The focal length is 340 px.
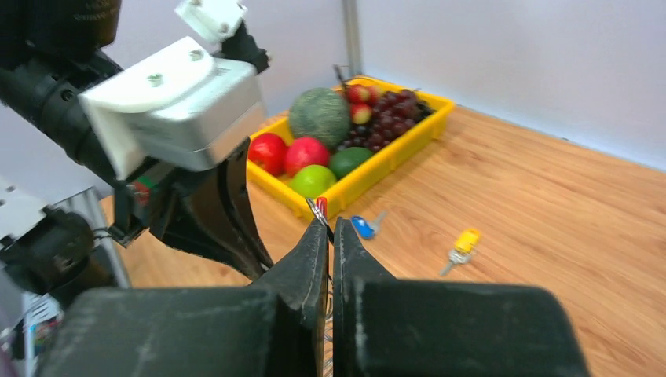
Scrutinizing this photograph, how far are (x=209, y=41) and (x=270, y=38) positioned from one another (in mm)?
724

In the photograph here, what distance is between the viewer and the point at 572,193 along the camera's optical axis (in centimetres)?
50.5

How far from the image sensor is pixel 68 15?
14.3 cm

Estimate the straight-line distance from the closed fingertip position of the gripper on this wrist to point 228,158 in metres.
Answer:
0.06

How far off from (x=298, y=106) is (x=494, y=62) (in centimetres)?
39.9

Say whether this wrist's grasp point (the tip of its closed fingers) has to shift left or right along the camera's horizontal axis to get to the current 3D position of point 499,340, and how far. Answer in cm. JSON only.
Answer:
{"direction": "right", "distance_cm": 2.2}

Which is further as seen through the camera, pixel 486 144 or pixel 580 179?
pixel 486 144

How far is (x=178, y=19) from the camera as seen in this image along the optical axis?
65.7 cm

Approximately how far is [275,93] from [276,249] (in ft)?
1.61

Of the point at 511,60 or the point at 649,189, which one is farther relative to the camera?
the point at 511,60

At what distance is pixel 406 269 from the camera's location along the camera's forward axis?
1.457 ft

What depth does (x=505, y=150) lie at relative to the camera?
60.7cm

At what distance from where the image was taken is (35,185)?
636 mm

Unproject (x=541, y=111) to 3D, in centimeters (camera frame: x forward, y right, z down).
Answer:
(63.5, 40.3, -14.4)

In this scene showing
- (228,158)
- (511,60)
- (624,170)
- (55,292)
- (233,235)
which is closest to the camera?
(228,158)

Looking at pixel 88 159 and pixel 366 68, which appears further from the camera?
pixel 366 68

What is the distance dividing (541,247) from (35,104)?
52.2 centimetres

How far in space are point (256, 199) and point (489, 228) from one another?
0.38 m

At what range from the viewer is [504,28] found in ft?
2.02

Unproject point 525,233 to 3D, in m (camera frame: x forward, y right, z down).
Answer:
(0.461, 0.269, 0.065)

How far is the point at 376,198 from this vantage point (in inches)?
21.91

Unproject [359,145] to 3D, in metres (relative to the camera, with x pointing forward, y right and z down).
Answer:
(0.613, 0.054, -0.074)

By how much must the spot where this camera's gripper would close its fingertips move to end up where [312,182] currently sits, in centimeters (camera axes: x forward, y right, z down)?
(35.6, -1.9, -2.4)

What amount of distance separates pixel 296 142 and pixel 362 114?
0.13 m

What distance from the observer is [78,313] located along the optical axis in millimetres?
33

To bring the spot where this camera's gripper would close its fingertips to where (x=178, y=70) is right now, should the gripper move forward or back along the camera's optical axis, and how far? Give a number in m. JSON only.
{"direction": "back", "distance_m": 0.031}

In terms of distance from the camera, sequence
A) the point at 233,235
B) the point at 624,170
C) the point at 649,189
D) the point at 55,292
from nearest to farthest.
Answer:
the point at 233,235, the point at 55,292, the point at 649,189, the point at 624,170
